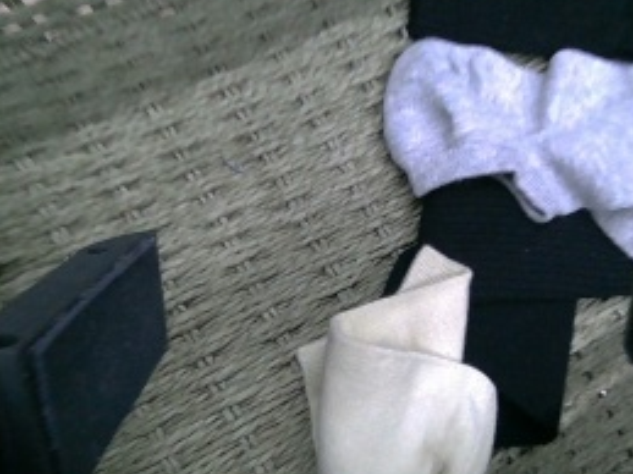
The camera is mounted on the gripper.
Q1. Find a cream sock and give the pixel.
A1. (397,441)

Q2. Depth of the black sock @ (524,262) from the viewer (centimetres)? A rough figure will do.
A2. It's about 19 centimetres away.

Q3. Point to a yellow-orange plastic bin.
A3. I don't see the yellow-orange plastic bin anywhere in the frame.

